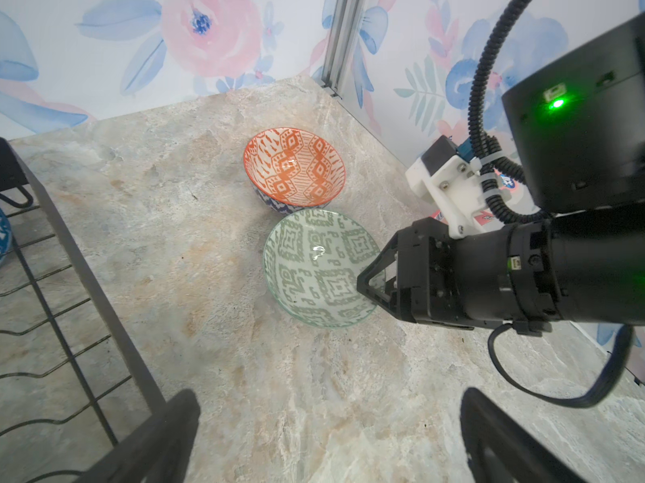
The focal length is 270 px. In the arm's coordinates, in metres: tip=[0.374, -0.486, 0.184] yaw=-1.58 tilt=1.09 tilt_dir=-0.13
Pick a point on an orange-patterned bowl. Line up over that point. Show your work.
Orange-patterned bowl: at (294, 165)
Where the gripper would land: (281, 432)
Gap right in the picture ≈ -0.014 m (measured parallel to the ground, though from here the point appears right of the landing spot)
Gap up in the picture ≈ 0.281 m
Picture right, in the arm's axes = (cos(yaw), sin(yaw)) = (cos(-1.58), sin(-1.58)) = (-0.009, -1.000)
Picture up, in the arm's axes = (-sin(yaw), cos(yaw)) = (1.000, -0.009)
Move = gap right · picture right + gap up · picture up = -0.014 · (-0.009, -1.000) + 0.281 · (1.000, -0.009) = (0.281, 0.011) m
Goal = tip + move = (0.374, -0.486) + (0.281, 0.011) = (0.655, -0.475) m
Distance to move = √(0.281² + 0.011²) = 0.281 m
Lined up before moving (within 0.02 m)? 0.281 ≥ 0.02, so no
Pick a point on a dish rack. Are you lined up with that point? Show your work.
Dish rack: at (60, 411)
Where the gripper would land: (281, 432)
Gap right in the picture ≈ -0.164 m
Gap up in the picture ≈ 0.010 m
Picture right, in the arm's axes = (cos(yaw), sin(yaw)) = (cos(-1.58), sin(-1.58)) = (-0.009, -1.000)
Picture up, in the arm's axes = (-sin(yaw), cos(yaw)) = (1.000, -0.009)
Move = gap right · picture right + gap up · picture up = -0.164 · (-0.009, -1.000) + 0.010 · (1.000, -0.009) = (0.011, 0.164) m
Goal = tip + move = (0.374, -0.486) + (0.011, 0.164) = (0.385, -0.322) m
Distance to move = √(0.011² + 0.164²) = 0.164 m
Lined up (within 0.02 m)? 0.164 ≥ 0.02, so no
